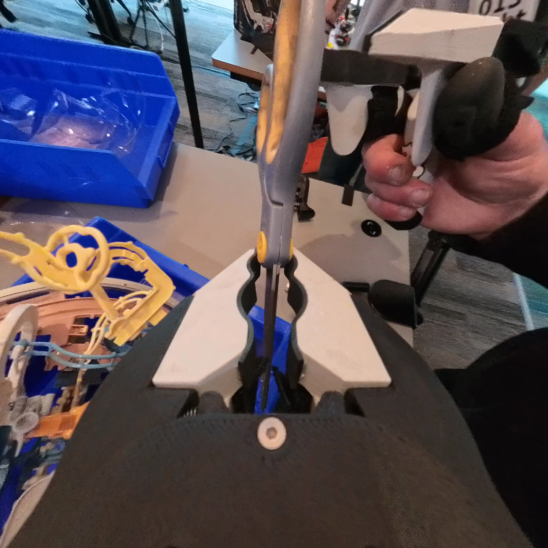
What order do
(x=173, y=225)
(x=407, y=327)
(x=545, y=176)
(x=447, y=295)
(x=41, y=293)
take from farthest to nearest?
(x=447, y=295)
(x=173, y=225)
(x=407, y=327)
(x=41, y=293)
(x=545, y=176)

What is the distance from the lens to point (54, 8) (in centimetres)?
237.9

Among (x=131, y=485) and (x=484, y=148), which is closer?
(x=131, y=485)

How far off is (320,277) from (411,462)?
0.230ft

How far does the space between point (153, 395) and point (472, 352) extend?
181.6 centimetres

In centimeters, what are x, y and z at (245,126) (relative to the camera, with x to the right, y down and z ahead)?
(-24.5, -127.9, 198.7)

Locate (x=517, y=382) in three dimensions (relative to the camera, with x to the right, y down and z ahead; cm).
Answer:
(23.3, 10.4, 22.0)

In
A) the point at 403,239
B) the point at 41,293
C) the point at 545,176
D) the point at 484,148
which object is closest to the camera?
the point at 484,148

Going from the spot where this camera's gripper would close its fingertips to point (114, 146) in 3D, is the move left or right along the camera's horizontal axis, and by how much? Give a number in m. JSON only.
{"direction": "left", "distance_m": 0.230}

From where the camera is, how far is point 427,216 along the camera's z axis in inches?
8.03

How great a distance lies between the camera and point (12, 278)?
27.3 cm

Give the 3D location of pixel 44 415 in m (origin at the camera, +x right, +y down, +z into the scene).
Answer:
(-0.137, 0.085, 0.137)

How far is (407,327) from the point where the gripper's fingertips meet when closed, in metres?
0.257

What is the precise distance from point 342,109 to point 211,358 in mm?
186

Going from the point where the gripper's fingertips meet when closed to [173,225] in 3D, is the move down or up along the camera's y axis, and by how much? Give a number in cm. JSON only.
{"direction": "up", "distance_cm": 5.4}

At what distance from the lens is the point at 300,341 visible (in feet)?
0.245

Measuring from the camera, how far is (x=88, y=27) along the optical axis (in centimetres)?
229.6

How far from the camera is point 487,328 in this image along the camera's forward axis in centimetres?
144.0

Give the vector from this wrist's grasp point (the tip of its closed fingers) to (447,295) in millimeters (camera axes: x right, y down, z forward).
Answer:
(1137, 157, 1356)

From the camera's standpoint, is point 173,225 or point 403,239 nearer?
point 173,225

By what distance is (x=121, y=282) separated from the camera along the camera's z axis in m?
0.203

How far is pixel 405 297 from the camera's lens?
32.4cm

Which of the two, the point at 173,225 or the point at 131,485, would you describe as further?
the point at 173,225

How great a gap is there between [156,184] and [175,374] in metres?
0.331

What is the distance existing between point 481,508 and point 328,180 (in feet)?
3.197

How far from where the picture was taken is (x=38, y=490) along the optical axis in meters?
0.124

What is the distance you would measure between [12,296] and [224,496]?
0.216m
